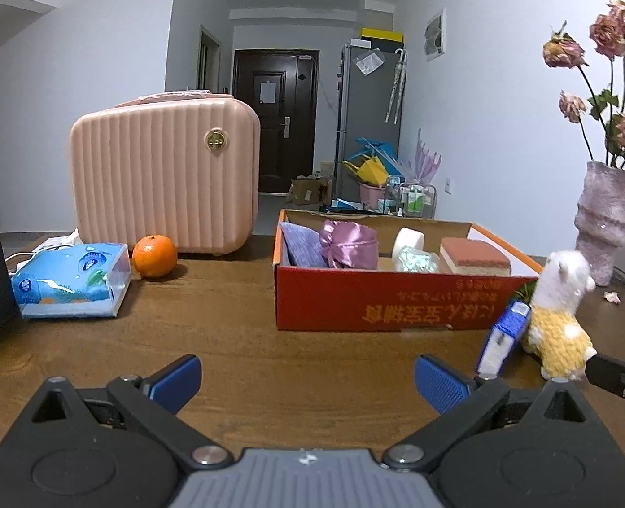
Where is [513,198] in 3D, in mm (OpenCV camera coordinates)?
(803, -234, 1165)

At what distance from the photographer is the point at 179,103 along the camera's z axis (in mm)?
406

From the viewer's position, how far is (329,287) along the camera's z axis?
0.310 metres

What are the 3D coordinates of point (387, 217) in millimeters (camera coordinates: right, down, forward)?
(119, -58, 523)

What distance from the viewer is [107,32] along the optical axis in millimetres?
1995

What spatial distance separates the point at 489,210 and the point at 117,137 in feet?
4.721

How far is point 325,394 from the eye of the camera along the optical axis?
248 millimetres

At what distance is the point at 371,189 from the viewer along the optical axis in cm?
263.1

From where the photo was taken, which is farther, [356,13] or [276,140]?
[276,140]

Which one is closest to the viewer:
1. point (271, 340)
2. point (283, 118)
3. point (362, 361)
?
point (362, 361)

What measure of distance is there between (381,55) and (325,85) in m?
1.851

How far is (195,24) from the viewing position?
256.3cm

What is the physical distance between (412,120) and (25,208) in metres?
3.798

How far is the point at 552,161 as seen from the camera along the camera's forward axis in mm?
900

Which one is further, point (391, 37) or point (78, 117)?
point (391, 37)

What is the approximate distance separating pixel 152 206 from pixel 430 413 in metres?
0.440

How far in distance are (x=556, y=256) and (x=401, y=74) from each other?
2914mm

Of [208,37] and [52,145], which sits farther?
[208,37]

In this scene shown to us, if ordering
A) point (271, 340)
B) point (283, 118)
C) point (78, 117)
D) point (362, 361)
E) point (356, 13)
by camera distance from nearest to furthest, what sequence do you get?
point (362, 361) → point (271, 340) → point (78, 117) → point (356, 13) → point (283, 118)

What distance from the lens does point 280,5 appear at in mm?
3526

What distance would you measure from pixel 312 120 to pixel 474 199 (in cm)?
348.4

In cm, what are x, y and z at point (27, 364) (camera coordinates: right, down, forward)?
(-27.7, 10.2, 22.4)

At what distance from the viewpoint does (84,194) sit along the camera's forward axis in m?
0.433
